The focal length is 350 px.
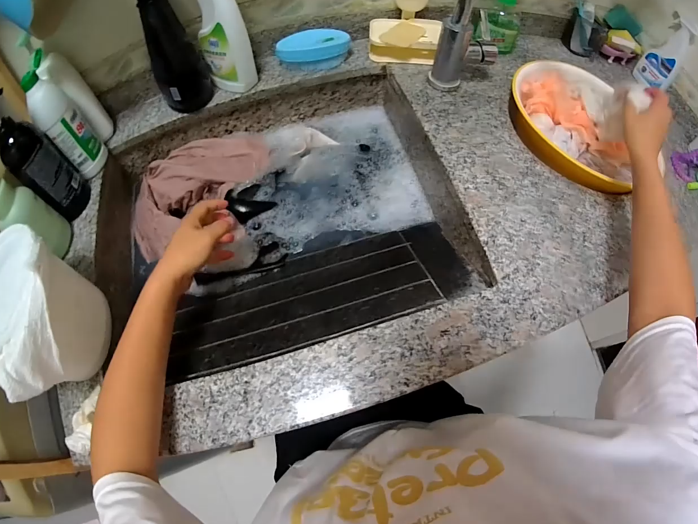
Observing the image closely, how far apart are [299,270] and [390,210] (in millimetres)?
165

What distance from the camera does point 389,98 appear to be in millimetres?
564

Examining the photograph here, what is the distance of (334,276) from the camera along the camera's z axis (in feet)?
1.514

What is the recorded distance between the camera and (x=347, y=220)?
1.717 ft

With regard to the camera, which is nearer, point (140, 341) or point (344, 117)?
point (140, 341)

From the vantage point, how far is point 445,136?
0.443m

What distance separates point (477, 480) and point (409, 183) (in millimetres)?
445

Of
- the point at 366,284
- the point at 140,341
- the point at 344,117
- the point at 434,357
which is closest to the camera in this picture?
the point at 140,341

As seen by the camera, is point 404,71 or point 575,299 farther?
point 404,71

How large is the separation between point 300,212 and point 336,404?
30.5 centimetres

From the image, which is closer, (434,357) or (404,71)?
(434,357)

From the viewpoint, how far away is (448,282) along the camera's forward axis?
16.08 inches

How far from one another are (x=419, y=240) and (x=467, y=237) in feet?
0.256

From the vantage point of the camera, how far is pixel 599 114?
0.433 m

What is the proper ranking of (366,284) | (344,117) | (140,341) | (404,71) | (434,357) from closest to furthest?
(140,341), (434,357), (366,284), (404,71), (344,117)

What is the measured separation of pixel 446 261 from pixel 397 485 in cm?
29.1

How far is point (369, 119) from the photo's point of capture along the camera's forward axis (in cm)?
59.4

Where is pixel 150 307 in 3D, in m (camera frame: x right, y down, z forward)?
(-0.195, 0.043, 0.296)

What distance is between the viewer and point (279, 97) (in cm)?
52.1

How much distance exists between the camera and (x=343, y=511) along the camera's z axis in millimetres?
216

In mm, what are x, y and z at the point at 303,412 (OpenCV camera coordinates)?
(-48, 149, 323)

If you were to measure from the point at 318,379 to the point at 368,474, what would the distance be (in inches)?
4.25

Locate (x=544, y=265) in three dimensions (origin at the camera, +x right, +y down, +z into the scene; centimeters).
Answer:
(23.6, 0.4, 37.4)
